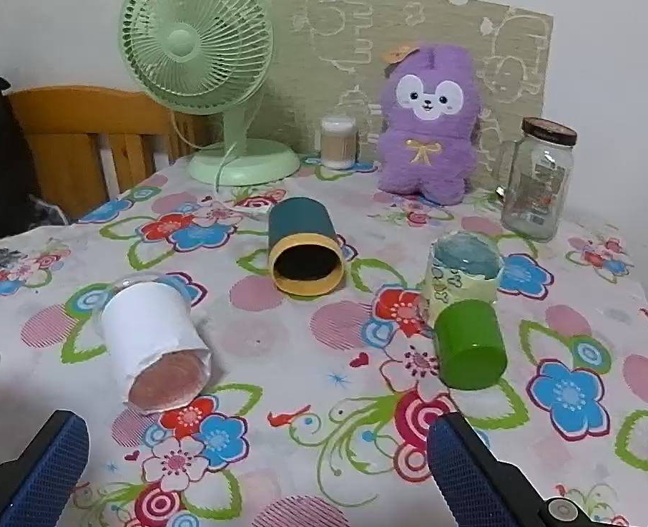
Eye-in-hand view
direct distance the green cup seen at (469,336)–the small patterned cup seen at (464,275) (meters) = 0.053
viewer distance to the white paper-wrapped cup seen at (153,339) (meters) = 0.255
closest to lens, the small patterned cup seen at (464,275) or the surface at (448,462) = surface at (448,462)
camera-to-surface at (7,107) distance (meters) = 0.830
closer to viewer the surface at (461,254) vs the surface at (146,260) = surface at (461,254)
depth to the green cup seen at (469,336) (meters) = 0.297
